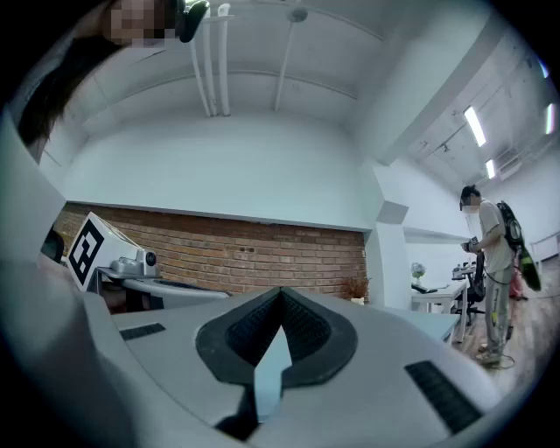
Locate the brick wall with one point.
x=262, y=258
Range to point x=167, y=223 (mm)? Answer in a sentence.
Point x=167, y=223 sits 929 mm from the camera.
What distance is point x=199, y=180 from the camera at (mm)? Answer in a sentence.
Relative to the camera, point x=199, y=180 sits at a depth of 972 mm.
